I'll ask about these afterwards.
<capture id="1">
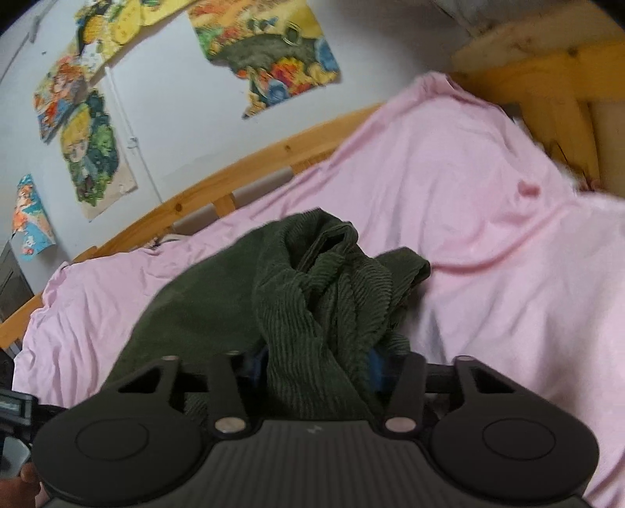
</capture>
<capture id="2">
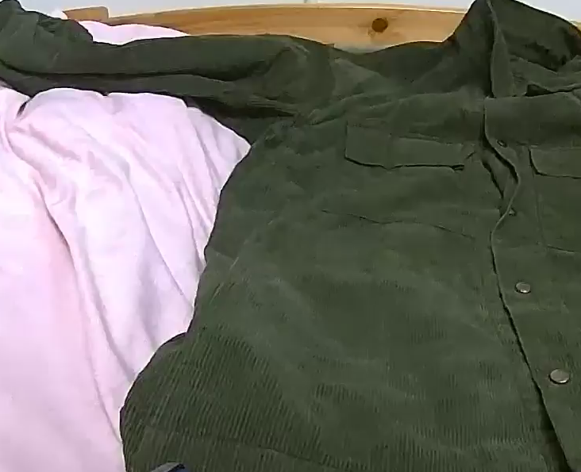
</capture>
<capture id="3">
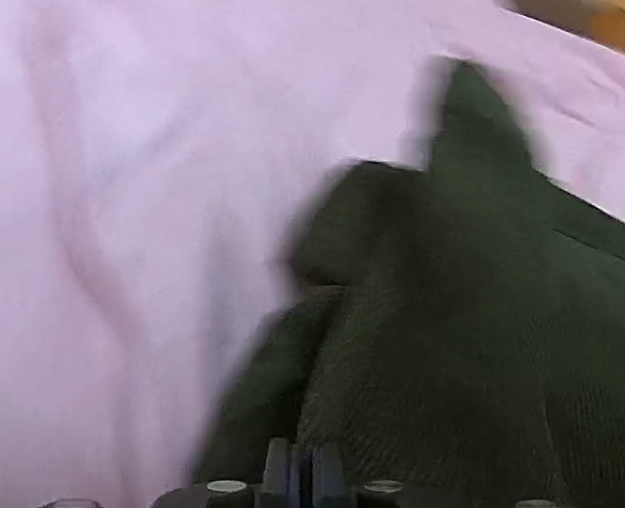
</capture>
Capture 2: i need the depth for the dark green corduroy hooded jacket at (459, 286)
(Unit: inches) Approximately 17 inches.
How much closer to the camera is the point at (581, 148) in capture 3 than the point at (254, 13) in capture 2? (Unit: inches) 9 inches.
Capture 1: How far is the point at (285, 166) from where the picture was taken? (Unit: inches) Approximately 22 inches.
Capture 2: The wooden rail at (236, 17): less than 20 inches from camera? No.
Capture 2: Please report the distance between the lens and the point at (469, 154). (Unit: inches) Approximately 25 inches.
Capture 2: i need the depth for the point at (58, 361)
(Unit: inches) Approximately 13 inches.
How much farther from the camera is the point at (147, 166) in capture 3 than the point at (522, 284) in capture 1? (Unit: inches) 5 inches.
